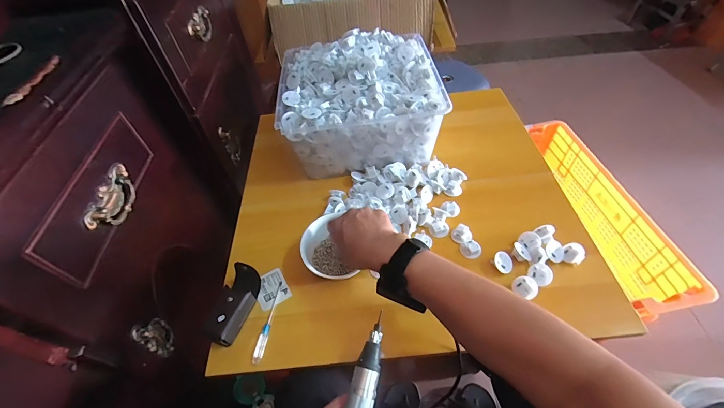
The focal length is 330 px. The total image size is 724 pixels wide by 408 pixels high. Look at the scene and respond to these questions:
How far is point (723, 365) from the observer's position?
0.80m

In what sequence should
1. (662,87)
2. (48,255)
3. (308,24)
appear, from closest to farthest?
(48,255) < (308,24) < (662,87)

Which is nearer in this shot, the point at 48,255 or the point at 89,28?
the point at 48,255

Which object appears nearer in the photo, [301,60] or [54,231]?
[54,231]

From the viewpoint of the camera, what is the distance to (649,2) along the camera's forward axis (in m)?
1.63

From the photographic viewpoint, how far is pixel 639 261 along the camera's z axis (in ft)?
2.60

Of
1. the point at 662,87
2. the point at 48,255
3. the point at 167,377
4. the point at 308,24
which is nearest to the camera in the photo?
the point at 48,255

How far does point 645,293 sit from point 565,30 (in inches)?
67.96

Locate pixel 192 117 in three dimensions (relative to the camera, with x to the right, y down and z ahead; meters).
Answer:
(-0.274, -0.140, 0.538)

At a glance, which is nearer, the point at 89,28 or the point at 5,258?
the point at 5,258

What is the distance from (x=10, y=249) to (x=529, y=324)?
0.45m

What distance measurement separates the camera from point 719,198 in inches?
47.36

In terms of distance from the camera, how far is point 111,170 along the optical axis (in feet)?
1.28

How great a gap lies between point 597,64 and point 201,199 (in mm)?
1713

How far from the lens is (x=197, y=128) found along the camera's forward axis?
0.55m

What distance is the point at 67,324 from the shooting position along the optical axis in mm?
334

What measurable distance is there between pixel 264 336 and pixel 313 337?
7.0 cm

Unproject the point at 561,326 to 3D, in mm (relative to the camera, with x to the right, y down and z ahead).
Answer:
(175, 107, 291)

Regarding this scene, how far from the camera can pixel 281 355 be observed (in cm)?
46.5

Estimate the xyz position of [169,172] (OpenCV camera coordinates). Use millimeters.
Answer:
(-301, -49, 521)

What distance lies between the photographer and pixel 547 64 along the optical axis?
156.9cm

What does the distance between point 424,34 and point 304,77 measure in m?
0.37

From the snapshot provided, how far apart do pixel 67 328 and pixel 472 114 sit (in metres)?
0.77
